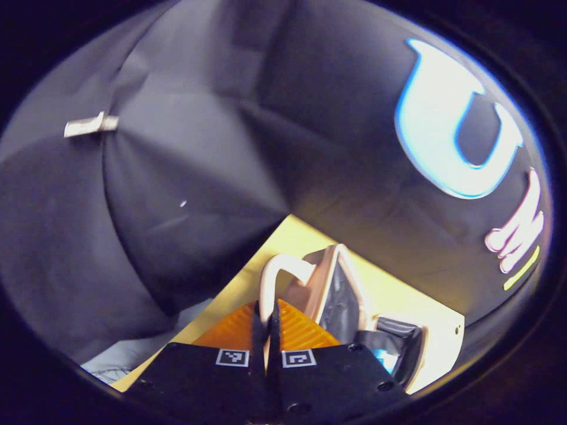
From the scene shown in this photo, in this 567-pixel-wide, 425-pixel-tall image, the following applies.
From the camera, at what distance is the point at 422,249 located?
1.325 feet

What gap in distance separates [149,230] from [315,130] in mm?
470

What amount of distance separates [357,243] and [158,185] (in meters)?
0.544

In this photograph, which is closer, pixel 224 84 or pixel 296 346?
pixel 296 346

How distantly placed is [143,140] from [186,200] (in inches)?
7.91

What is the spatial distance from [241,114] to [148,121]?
0.195 metres

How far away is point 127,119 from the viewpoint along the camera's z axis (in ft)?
0.740

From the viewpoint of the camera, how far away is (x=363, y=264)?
1.733 ft

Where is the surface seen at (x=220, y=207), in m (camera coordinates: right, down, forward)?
(-0.167, -0.015, 0.478)

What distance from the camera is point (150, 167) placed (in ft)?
1.044

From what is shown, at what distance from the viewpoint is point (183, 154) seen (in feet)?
1.132

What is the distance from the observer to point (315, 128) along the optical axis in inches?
12.53

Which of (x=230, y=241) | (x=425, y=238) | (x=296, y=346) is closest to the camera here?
(x=296, y=346)

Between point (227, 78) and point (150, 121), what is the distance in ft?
0.599

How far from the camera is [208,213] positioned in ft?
1.569

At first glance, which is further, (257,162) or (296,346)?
(257,162)

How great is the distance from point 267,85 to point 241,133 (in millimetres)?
134

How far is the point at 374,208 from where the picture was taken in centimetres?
39.8

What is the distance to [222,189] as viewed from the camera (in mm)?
444

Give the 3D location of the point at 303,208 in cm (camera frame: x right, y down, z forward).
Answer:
(5.4, -1.4, 51.2)

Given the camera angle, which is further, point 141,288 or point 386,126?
point 141,288

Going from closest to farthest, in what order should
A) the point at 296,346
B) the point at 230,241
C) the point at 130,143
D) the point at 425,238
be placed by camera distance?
the point at 296,346, the point at 130,143, the point at 425,238, the point at 230,241

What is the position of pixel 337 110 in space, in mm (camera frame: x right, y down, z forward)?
(99, -203, 278)
